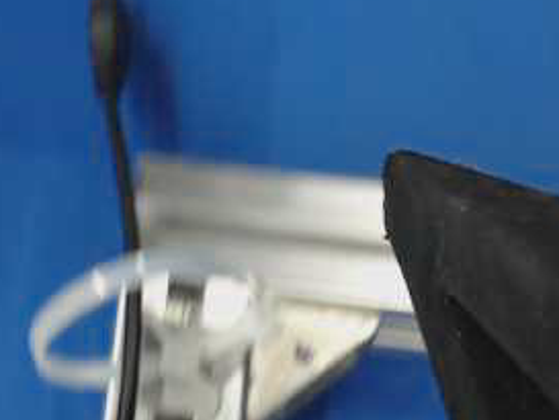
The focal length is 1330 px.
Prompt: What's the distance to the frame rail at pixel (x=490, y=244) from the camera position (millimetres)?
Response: 121 millimetres

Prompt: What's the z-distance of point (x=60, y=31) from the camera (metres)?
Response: 0.328 metres

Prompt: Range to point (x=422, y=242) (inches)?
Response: 5.6 inches

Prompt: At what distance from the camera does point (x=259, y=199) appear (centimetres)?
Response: 28.1 centimetres

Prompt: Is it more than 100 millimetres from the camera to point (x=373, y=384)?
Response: yes

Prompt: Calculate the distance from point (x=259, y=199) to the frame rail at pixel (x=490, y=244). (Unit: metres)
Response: 0.162 metres

